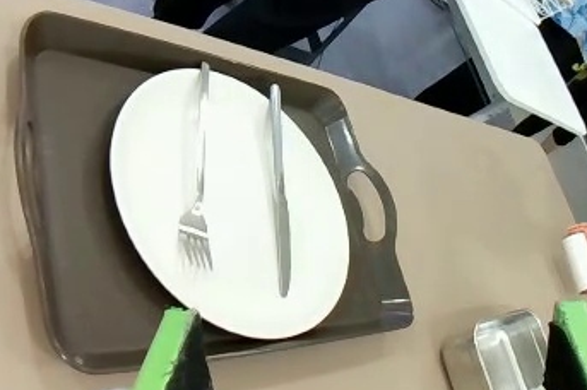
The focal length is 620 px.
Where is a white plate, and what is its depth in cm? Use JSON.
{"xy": [235, 295], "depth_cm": 48.3}
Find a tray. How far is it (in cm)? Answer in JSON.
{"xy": [83, 67], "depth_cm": 48.3}
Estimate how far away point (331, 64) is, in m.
2.326
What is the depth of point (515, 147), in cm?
117.5
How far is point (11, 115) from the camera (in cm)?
41.1
